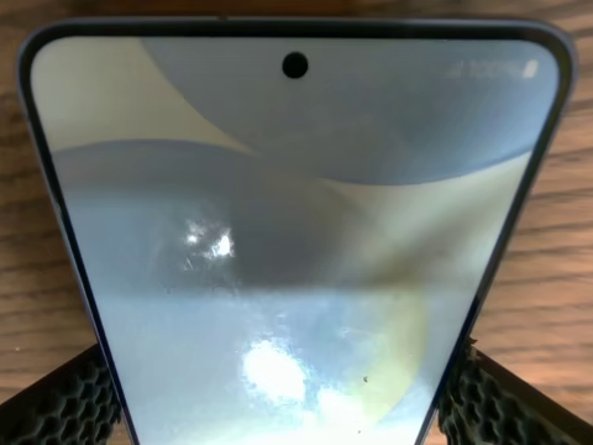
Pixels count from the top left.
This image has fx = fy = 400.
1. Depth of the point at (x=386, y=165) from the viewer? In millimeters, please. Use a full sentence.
In camera coordinates, the point at (x=386, y=165) has a depth of 66 mm.
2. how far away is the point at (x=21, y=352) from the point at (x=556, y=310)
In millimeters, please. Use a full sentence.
Measured point to point, the point at (x=556, y=310) and the point at (x=21, y=352) are 135 mm apart.
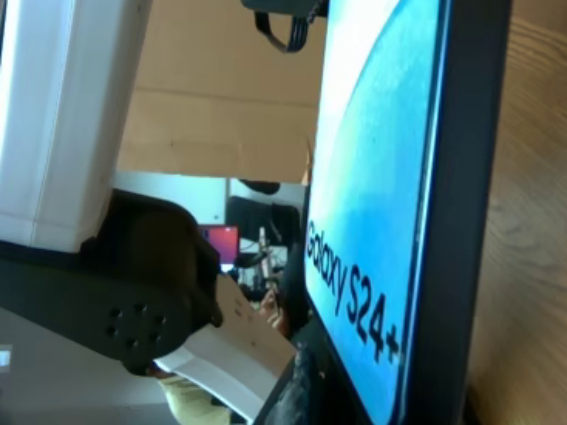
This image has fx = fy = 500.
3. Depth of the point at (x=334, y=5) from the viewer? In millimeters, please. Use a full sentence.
In camera coordinates, the point at (x=334, y=5) has a depth of 130 mm.
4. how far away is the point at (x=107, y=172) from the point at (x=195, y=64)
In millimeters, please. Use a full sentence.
Measured point to point, the point at (x=195, y=64) and the point at (x=107, y=172) are 636 mm apart.
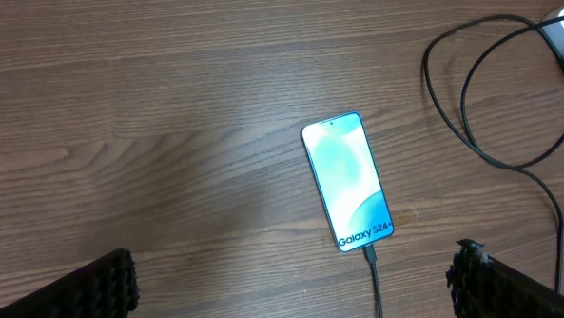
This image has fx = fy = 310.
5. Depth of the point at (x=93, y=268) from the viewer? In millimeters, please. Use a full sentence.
In camera coordinates, the point at (x=93, y=268) has a depth of 76 mm.
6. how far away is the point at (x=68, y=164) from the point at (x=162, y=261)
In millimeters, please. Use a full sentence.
Measured point to point, the point at (x=162, y=261) and the point at (x=68, y=164) are 144 mm apart.
